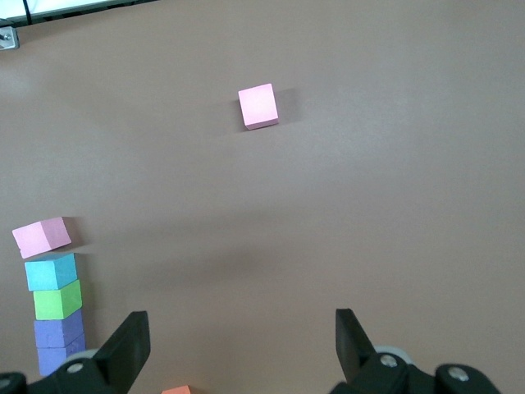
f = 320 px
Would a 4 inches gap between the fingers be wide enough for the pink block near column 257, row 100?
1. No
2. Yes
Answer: 2.
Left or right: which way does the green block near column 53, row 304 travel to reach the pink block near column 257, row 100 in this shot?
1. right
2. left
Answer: 1.
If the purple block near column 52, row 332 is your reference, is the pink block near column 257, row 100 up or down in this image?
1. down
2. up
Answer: 2.
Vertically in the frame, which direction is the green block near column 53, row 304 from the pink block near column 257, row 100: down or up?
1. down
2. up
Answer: 1.
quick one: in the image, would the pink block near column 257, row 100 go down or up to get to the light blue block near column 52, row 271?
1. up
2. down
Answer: 2.
